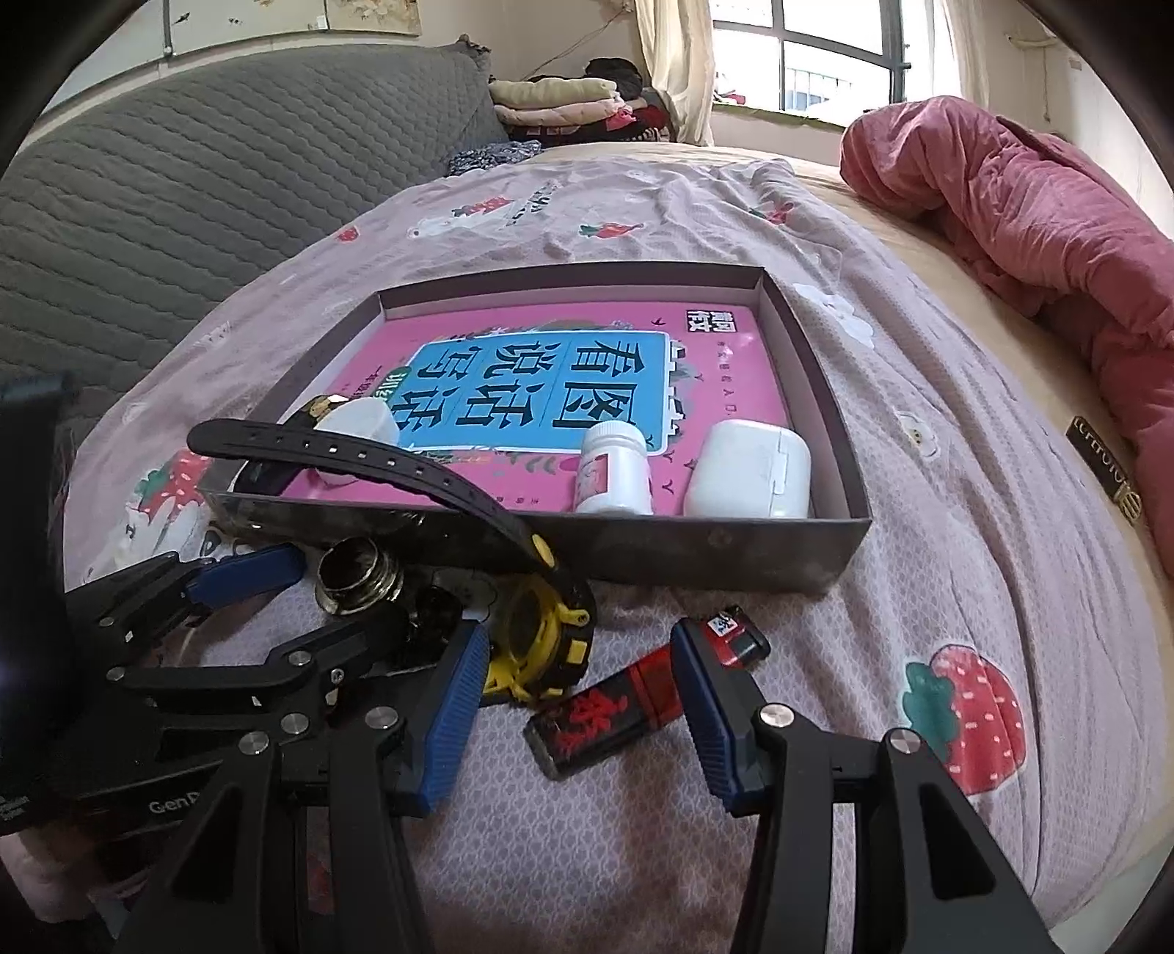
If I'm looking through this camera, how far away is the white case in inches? About 6 in
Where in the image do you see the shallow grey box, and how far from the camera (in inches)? (x=837, y=434), 6 in
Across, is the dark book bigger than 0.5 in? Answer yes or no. Not in this picture
